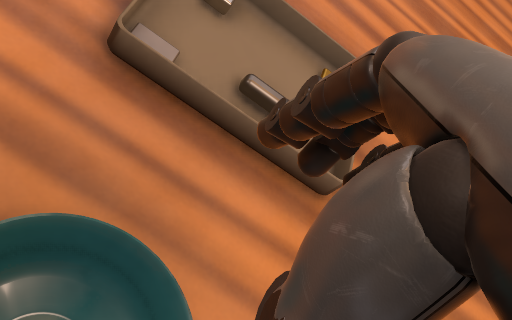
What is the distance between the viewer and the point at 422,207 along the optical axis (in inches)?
3.28

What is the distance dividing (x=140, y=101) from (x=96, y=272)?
0.141m

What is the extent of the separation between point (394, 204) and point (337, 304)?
23 millimetres

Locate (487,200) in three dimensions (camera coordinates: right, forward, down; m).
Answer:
(0.034, 0.072, 0.006)

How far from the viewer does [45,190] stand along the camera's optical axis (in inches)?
11.69

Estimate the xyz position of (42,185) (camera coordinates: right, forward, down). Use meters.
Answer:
(-0.129, 0.297, 0.015)

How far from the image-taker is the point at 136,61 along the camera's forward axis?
36.6cm

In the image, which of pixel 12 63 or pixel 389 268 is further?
pixel 12 63

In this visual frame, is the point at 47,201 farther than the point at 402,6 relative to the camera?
No

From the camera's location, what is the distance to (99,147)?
32.9cm

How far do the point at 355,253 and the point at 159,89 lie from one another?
314mm

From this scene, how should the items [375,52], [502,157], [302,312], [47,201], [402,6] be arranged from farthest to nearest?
[402,6] > [47,201] > [375,52] > [302,312] > [502,157]

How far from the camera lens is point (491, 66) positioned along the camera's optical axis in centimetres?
9.3

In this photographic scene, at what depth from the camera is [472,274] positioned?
8.7cm

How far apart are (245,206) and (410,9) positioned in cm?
45.6

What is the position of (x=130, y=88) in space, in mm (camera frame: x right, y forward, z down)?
(-93, 365, -53)

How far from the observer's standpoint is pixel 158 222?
1.076ft

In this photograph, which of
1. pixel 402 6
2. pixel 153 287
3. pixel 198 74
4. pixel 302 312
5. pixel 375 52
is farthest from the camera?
pixel 402 6

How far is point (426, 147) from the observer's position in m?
0.097

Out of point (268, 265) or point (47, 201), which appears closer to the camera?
point (47, 201)

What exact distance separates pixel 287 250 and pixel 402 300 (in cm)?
29.3

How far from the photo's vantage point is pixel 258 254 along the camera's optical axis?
36.0cm

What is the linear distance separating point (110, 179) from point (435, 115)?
265 millimetres
